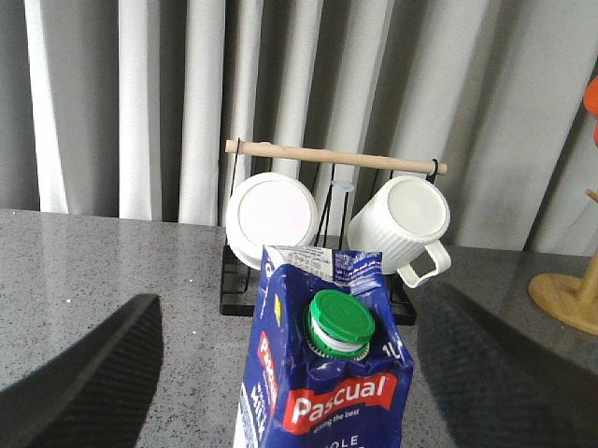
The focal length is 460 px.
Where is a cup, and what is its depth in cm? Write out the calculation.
Pixel: (404, 221)
Edge pixels: (372, 198), (447, 268)
Apparent size = √((447 - 372)² + (268 - 198)²) = 103 px
Physical size ≈ 10.0 cm
Distance from the camera = focal length · physical size / apparent size = 460 · 10.0 / 103 = 44.7 cm
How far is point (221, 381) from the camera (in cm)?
41.4
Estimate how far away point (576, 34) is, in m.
0.612
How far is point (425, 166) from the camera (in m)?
0.511
